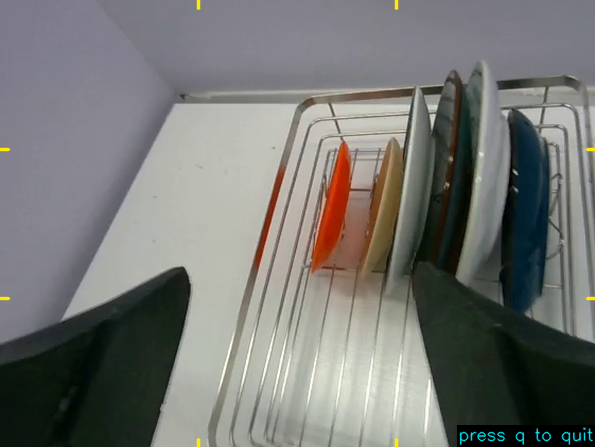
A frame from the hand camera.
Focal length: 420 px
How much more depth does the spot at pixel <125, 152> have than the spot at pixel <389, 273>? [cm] Roughly 41.5 cm.
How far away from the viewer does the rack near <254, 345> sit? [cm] Roughly 50.6 cm.
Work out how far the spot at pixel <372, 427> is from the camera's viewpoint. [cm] Roughly 41.5 cm.
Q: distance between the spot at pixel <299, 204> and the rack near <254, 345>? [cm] Roughly 19.5 cm.
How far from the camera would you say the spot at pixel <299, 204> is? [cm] Roughly 57.9 cm.
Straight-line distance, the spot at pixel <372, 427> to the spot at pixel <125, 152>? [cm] Roughly 61.1 cm.
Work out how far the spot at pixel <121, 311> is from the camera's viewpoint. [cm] Roughly 10.2 cm.
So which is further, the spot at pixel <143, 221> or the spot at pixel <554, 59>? The spot at pixel <143, 221>.
